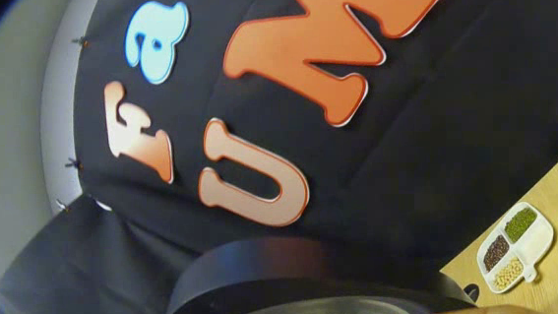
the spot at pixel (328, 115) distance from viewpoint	23.2 in
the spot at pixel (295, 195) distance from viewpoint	27.7 in
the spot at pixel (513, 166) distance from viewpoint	18.7 in
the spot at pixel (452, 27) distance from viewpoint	16.5 in
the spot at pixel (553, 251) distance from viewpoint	12.2 in
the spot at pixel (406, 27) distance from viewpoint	17.8 in
